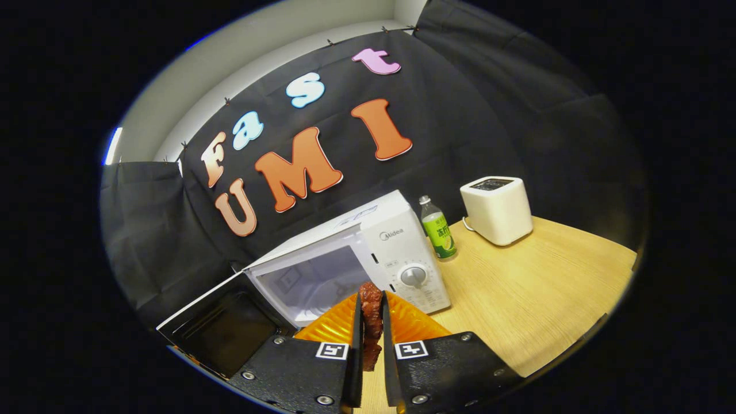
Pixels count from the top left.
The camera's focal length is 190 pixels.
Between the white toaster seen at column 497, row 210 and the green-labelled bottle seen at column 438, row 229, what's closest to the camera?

white toaster

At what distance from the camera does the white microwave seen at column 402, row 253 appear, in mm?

262

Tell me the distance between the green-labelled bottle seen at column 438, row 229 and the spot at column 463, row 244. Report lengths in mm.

145

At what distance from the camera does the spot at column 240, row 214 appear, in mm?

756

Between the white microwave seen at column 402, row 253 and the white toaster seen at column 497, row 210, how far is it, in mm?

264

